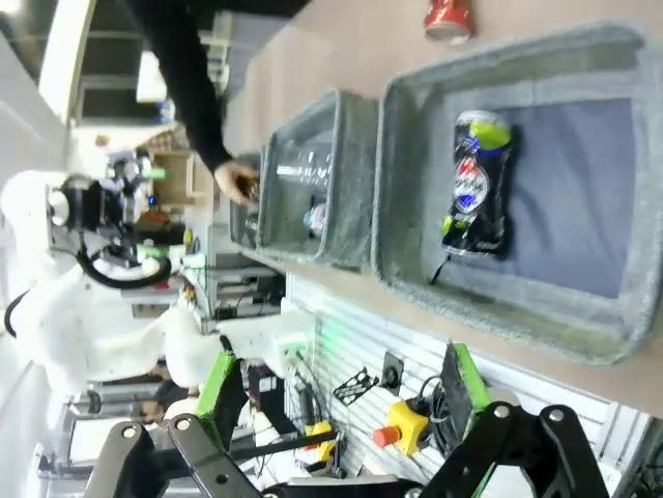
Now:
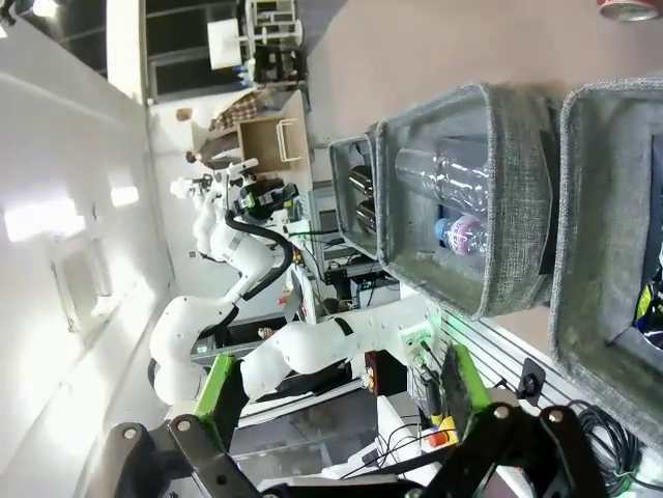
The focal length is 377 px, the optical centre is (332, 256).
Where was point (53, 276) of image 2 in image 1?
out of view
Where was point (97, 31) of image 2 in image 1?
[41, 39]
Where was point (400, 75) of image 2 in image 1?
[295, 104]
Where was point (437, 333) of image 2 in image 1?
[311, 346]
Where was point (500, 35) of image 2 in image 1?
[369, 67]
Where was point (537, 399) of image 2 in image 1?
[398, 390]
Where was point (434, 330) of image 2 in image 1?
[308, 343]
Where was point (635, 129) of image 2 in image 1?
[444, 114]
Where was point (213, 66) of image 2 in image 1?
[138, 100]
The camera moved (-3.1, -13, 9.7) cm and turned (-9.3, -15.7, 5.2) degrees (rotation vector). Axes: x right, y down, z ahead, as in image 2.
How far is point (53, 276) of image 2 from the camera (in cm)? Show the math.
In image 1: out of view, so can't triangulate
Estimated depth ≈ 206.2 cm
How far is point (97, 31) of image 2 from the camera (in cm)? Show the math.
In image 1: (41, 39)
Lens distortion: too large to triangulate
Estimated depth ≈ 368.2 cm
